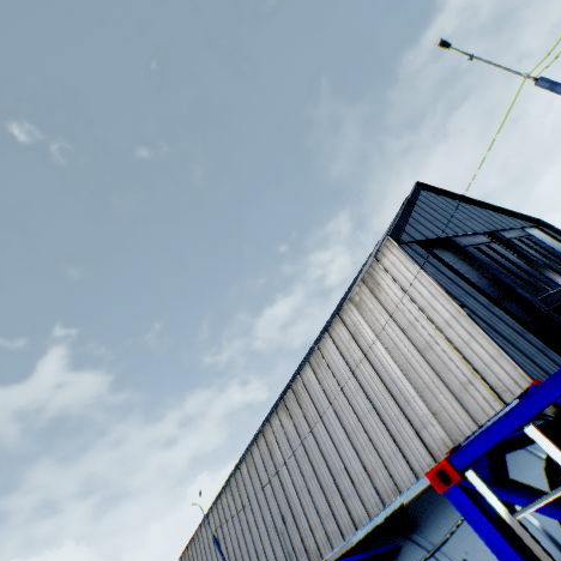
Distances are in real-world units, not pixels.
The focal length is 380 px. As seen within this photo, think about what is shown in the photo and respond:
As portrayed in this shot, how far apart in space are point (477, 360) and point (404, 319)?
3.74 meters

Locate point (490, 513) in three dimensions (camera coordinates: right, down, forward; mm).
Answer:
(1242, 1380, 2505)

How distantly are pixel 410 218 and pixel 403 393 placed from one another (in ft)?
35.2

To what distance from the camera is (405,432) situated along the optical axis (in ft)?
62.7

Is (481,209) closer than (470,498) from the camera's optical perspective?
No

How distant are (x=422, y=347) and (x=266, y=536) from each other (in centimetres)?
2095

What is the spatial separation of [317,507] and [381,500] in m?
6.05

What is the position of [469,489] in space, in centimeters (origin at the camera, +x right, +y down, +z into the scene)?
(116, 128, 258)

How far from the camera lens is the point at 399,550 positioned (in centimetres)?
497

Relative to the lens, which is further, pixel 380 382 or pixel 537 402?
pixel 380 382

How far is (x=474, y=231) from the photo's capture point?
88.1 feet

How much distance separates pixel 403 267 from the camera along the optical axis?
19.2 metres

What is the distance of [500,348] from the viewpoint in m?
15.4

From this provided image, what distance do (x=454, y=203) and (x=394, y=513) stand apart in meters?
29.6

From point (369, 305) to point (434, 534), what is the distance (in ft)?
53.2

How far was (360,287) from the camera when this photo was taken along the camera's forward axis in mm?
21707

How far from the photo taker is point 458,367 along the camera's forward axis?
55.4 feet

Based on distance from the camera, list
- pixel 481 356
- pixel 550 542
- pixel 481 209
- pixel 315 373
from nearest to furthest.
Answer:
pixel 550 542, pixel 481 356, pixel 315 373, pixel 481 209

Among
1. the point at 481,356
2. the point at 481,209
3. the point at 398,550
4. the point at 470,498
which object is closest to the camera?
the point at 470,498

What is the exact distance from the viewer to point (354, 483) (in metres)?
22.0

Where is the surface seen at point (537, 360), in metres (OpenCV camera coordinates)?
(10.22, 3.11, 16.60)

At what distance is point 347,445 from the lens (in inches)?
886

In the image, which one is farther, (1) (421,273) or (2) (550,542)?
(1) (421,273)
